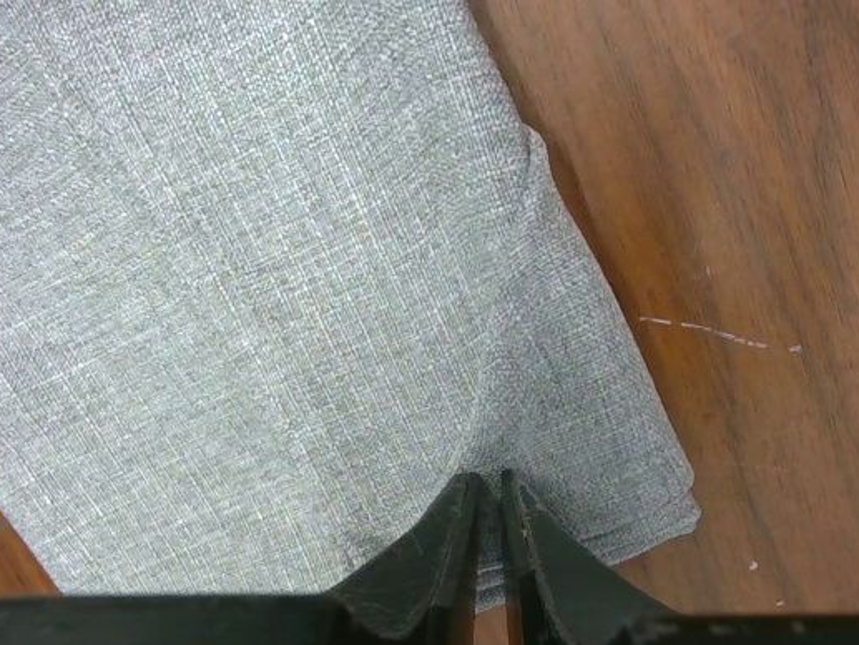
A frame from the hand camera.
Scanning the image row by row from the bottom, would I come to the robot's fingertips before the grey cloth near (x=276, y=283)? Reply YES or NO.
YES.
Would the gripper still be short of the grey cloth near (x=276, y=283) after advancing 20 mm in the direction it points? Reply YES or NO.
YES
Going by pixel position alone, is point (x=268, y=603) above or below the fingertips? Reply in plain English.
Point (x=268, y=603) appears below the fingertips in the camera image.
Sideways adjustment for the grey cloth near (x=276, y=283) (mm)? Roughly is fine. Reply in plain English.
The TCP must translate sideways to align with the grey cloth near (x=276, y=283), by 47 mm left.
